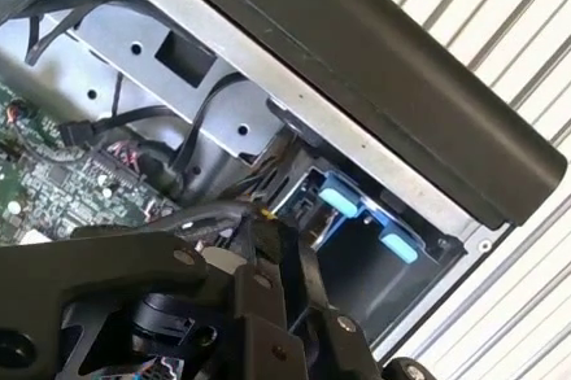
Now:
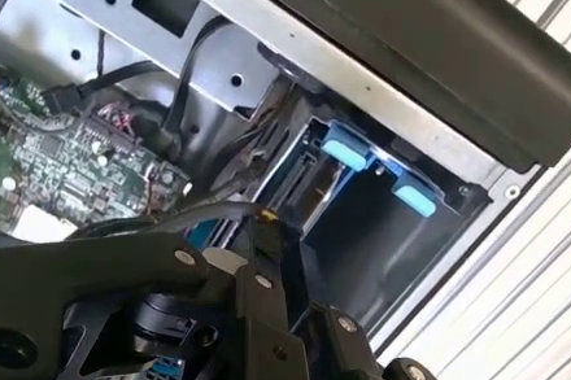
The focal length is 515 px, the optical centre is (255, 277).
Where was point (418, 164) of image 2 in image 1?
[403, 215]
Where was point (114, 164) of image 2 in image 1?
[118, 197]
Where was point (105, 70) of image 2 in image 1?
[119, 111]
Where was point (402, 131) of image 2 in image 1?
[391, 185]
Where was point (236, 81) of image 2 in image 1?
[243, 130]
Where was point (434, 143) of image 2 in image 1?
[418, 197]
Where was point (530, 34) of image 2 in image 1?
[502, 112]
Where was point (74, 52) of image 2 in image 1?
[91, 92]
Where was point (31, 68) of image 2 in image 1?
[49, 103]
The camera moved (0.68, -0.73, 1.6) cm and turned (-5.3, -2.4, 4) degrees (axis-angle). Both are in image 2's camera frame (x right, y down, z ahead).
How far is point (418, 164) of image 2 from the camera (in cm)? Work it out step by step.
Match in image 1: (403, 215)
Lens distortion: small
Corrected for the turn = (403, 215) rotated by (5.3, 2.4, -4) degrees = (423, 154)
Shift in y = 154 - 164 = -10 px
Pixels from centre = 154 - 277 = -123 px
Depth = (focal length * move down - pixels from centre * move ahead) / shift = (515 * (-0.73) - (-123) * 1.6) / (-10) = (-375.95 - (-196.8)) / (-10) = -179.15 / (-10) = 17.9 cm
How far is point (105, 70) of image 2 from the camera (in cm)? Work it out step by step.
Match in image 1: (119, 111)
Lens distortion: small
Corrected for the turn = (119, 111) rotated by (5.3, 2.4, -4) degrees = (124, 68)
Shift in x = 124 - 105 = 19 px
Pixels from centre = 124 - 255 = -131 px
Depth = (focal length * move right - pixels from centre * move ahead) / shift = (515 * 0.68 - (-131) * 1.6) / 19 = (350.2 - (-209.6)) / 19 = 559.8 / 19 = 29.5 cm
